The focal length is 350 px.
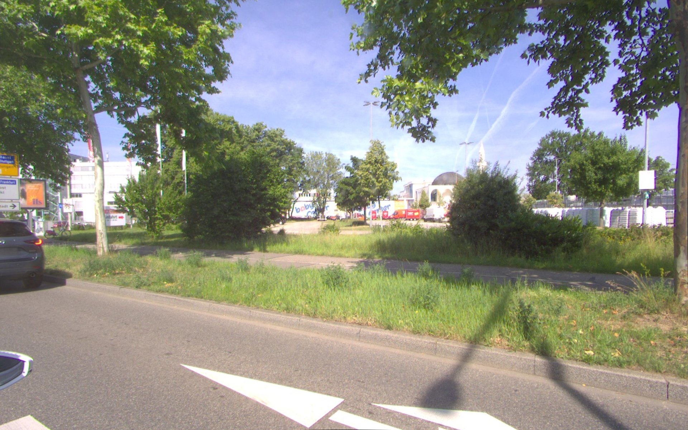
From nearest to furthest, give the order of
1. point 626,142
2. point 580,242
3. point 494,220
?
point 580,242, point 494,220, point 626,142

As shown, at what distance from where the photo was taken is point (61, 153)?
19.6 metres

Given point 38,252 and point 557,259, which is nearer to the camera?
point 38,252

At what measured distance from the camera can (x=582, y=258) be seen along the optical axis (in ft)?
34.7

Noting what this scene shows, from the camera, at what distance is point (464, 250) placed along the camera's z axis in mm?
12841

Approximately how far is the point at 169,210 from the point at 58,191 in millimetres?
6152

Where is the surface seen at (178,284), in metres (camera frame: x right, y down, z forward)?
(-3.58, 1.31, 7.59)

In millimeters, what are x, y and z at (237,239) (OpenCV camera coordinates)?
(-5756, 953, 18888)

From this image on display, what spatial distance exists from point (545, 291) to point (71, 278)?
1083 centimetres

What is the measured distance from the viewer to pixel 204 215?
21390 mm

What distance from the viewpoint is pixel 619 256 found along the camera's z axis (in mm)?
10614

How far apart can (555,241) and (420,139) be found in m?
7.61

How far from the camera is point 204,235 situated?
67.7 feet

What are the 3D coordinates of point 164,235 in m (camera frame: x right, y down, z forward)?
(-14.14, 1.07, 27.62)

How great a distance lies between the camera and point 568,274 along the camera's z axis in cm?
961

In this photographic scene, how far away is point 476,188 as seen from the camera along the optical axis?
13.0 metres

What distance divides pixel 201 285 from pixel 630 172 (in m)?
32.5

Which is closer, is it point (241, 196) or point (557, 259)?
point (557, 259)

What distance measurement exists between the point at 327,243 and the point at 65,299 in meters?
10.0

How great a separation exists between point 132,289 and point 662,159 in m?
55.1

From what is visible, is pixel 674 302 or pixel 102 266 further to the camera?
pixel 102 266

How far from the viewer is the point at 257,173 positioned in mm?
19039

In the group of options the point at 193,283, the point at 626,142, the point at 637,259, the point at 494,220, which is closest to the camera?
the point at 193,283
